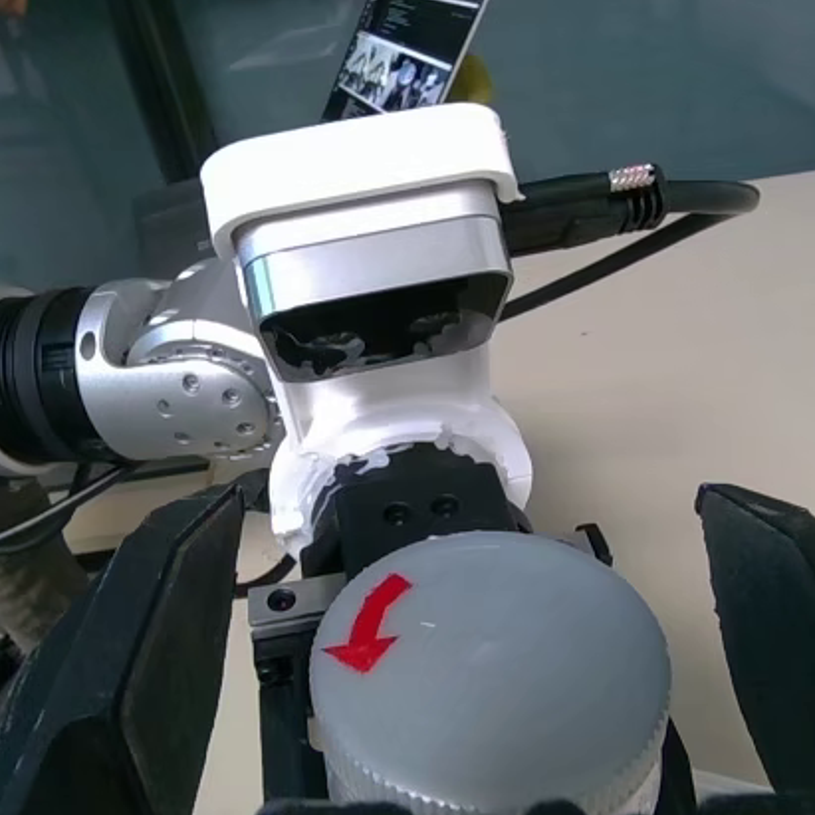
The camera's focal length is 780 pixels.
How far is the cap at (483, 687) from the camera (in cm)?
10.0
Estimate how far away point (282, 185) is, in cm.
12.6
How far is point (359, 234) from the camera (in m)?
0.13
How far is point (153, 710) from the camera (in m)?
0.09
